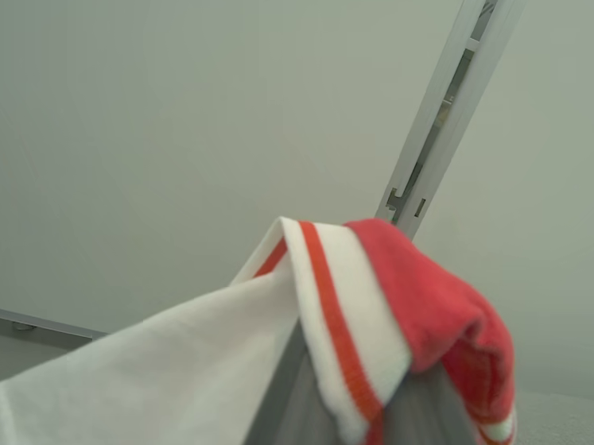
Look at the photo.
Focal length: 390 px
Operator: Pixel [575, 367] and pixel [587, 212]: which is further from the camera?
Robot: Pixel [575, 367]
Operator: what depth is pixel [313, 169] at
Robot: 64.2 cm
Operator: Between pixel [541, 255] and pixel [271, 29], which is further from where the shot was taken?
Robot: Pixel [541, 255]
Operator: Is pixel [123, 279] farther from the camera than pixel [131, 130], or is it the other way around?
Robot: Pixel [123, 279]
